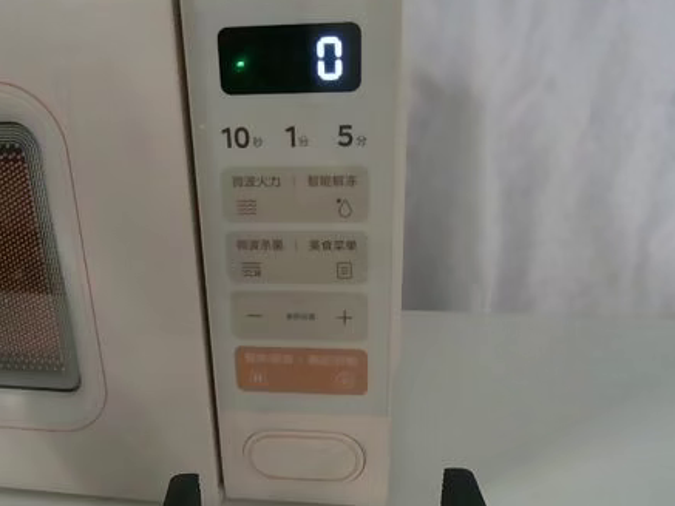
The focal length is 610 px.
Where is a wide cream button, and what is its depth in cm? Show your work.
Position in the image: (306, 457)
Endpoints: (244, 453), (364, 459)
Span in pixels = √((364 − 244)² + (459 − 453)²) = 120 px
True span ≈ 5.8 cm
Depth = focal length × true span / span in pixels = 610 × 5.8 / 120 = 29.5 cm
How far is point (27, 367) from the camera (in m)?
0.30
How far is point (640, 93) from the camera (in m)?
0.54
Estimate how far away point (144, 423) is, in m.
0.30
